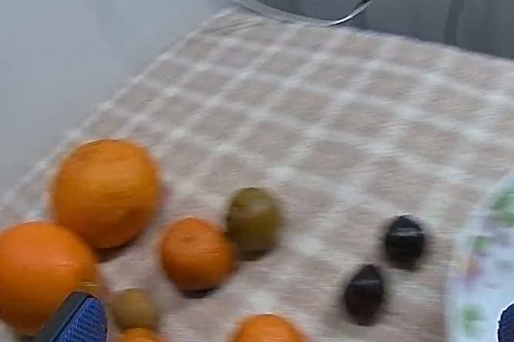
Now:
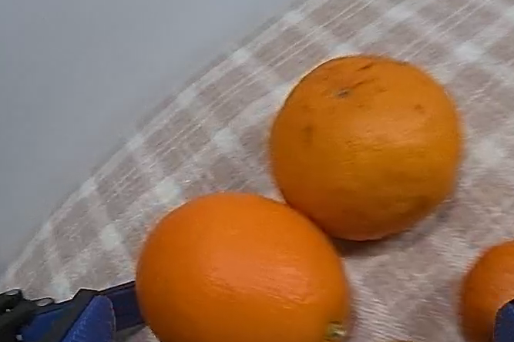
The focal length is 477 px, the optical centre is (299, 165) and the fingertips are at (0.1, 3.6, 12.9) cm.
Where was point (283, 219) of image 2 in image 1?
[51, 232]
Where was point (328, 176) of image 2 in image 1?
[72, 202]
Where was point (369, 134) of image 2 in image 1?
[93, 176]
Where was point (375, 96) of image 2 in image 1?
[97, 156]
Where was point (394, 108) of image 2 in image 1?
[107, 160]
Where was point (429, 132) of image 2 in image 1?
[129, 170]
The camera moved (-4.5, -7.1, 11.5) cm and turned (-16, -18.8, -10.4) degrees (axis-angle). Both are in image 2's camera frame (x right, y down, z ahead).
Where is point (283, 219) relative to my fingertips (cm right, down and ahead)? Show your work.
Match in image 1: (51, 232)
Lens distortion: large, but it mostly cancels out here
With the camera's turn undone = (51, 232) rotated by (16, 18.8, 10.4) degrees = (229, 69)
Shift in y = 69 - 219 = -150 px
Pixels from centre = 69 - 165 = -96 px
Depth = (focal length × move down - pixels from centre × move ahead) / shift = (477 × (-7.1) - (-96) × 11.5) / (-150) = (-3386.7 - (-1104)) / (-150) = -2282.7 / (-150) = 15.2 cm
Right of the camera = (x - centre x) × depth / focal length = (283 - 299) × 15.2 / 477 = -0.5 cm
Down from the camera = (y - centre y) × depth / focal length = (219 - 165) × 15.2 / 477 = 1.7 cm
From the fingertips = (right, down, depth) - fingertips = (-0.5, 1.7, 15.2) - (0.1, 3.6, 12.9) = (-0.6, -1.9, 2.3) cm
Between the fingers? no
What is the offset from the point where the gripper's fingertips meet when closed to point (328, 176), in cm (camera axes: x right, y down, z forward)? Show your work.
Match in image 1: (72, 202)
Lens distortion: large, but it mostly cancels out here
With the camera's turn undone = (72, 202) rotated by (16, 18.8, 10.4) degrees = (249, 44)
Shift in y = 44 - 176 = -132 px
Pixels from centre = 44 - 165 = -121 px
Depth = (focal length × move down - pixels from centre × move ahead) / shift = (477 × (-7.1) - (-121) × 11.5) / (-132) = (-3386.7 - (-1391.5)) / (-132) = -1995.2 / (-132) = 15.1 cm
Right of the camera = (x - centre x) × depth / focal length = (328 - 299) × 15.1 / 477 = 0.9 cm
Down from the camera = (y - centre y) × depth / focal length = (176 - 165) × 15.1 / 477 = 0.3 cm
From the fingertips = (right, down, depth) - fingertips = (0.9, 0.3, 15.1) - (0.1, 3.6, 12.9) = (0.8, -3.3, 2.2) cm
Between the fingers? no
